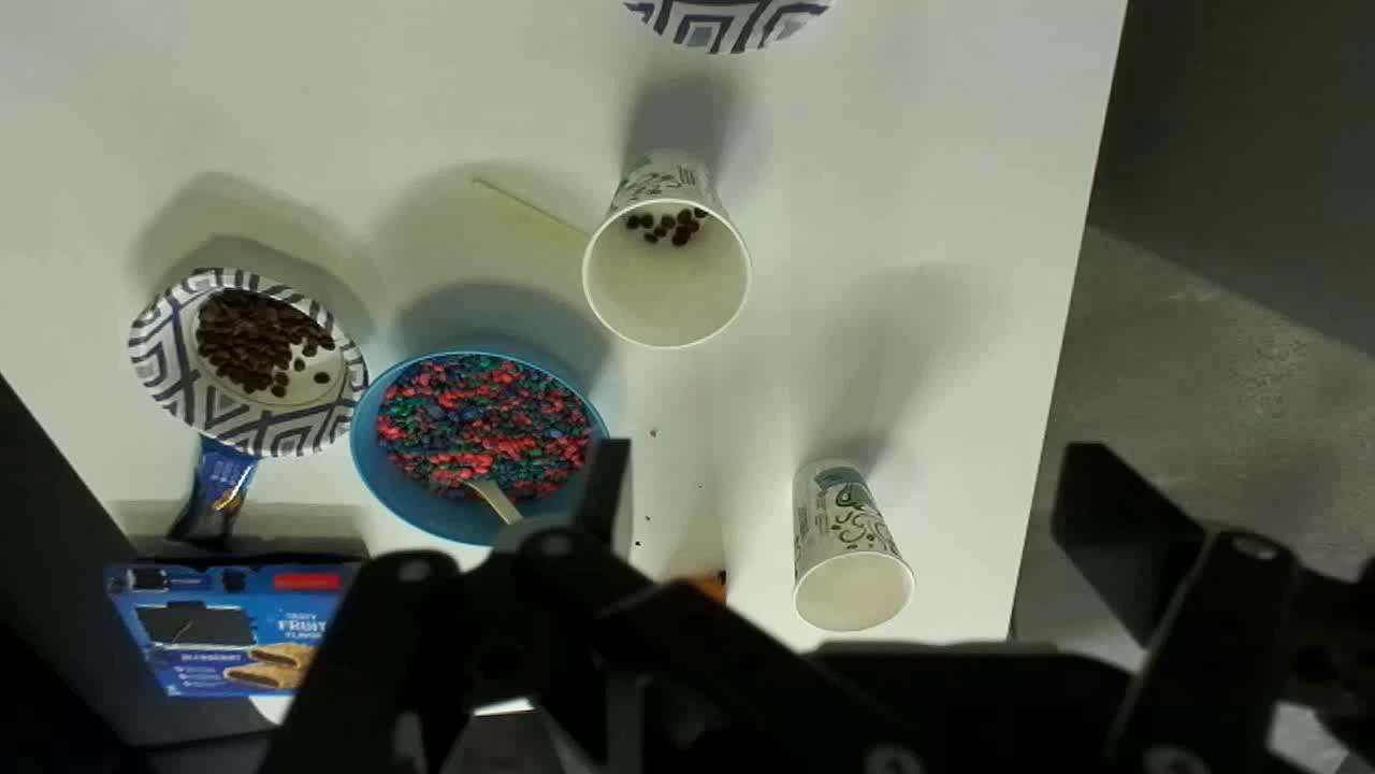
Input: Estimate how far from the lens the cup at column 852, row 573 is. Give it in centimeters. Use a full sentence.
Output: The camera sees the cup at column 852, row 573 at a depth of 55.7 centimeters.
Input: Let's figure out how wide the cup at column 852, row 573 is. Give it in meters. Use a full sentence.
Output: A grasp on the cup at column 852, row 573 requires a jaw opening of about 0.071 meters.
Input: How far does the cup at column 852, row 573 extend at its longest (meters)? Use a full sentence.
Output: A ruler laid along the cup at column 852, row 573 would read about 0.124 meters.
